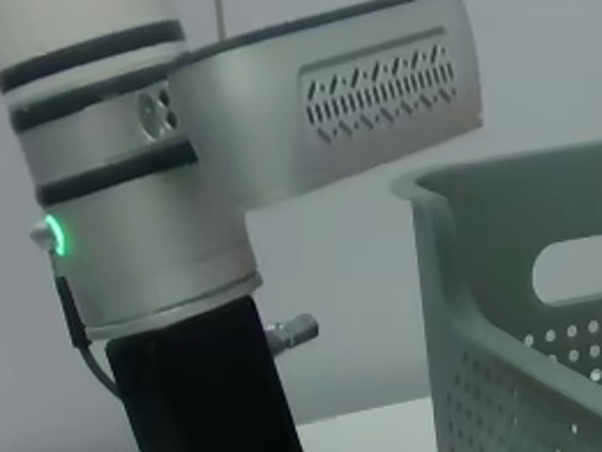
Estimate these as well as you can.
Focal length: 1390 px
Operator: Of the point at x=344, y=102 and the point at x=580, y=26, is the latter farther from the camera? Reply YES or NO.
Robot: YES
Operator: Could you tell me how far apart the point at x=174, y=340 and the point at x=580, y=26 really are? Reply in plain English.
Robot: Estimated: 0.548 meters.
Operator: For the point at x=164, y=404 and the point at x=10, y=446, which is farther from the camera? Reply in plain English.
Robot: The point at x=10, y=446.
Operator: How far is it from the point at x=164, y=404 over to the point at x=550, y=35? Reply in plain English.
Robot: roughly 0.540 meters
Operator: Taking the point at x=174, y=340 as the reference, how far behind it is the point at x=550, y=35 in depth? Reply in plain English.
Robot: 0.472 meters more distance.
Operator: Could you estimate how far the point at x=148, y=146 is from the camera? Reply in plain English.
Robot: Somewhere near 0.421 meters.
